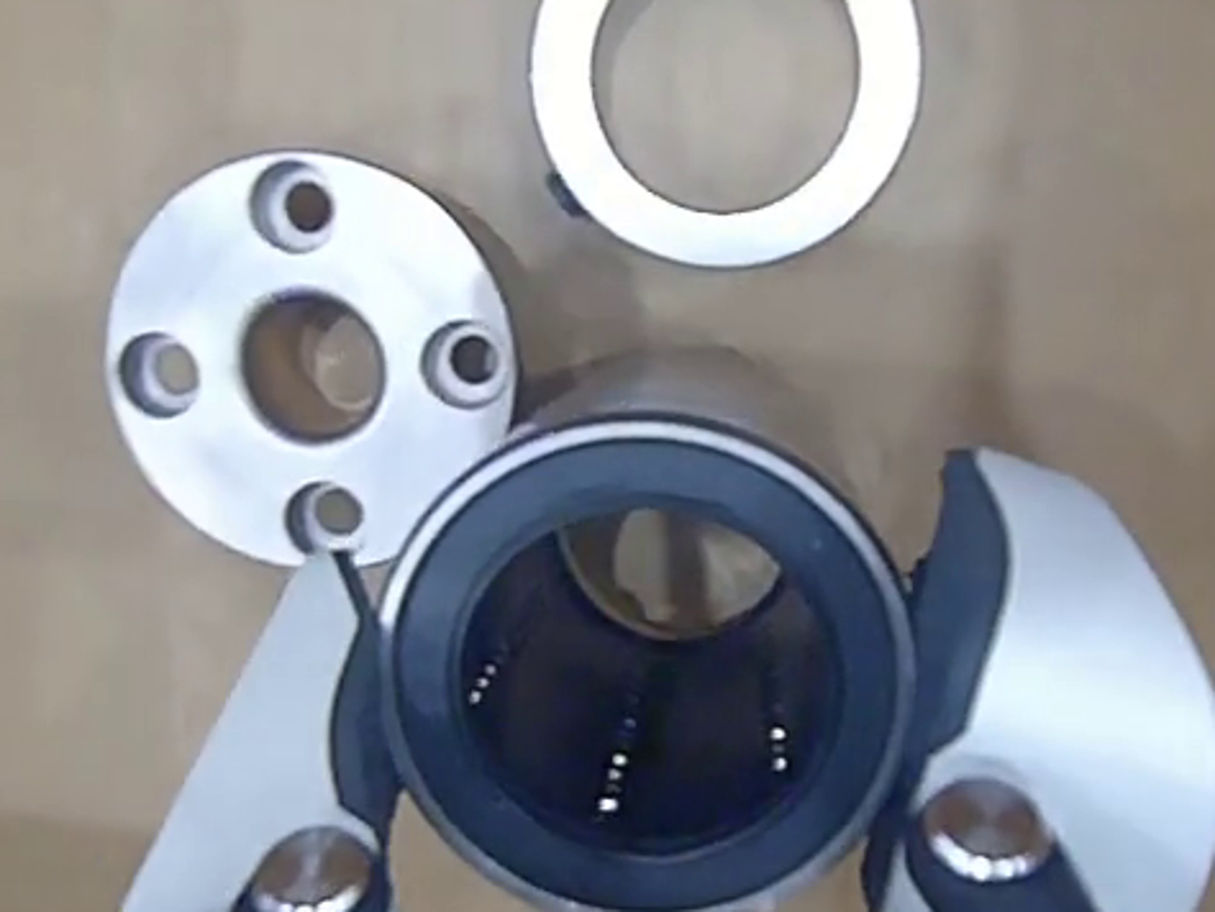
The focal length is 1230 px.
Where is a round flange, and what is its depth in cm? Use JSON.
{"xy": [301, 334], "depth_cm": 17.9}
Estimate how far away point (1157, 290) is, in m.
0.172
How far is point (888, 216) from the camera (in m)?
0.173
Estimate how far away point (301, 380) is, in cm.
18.1
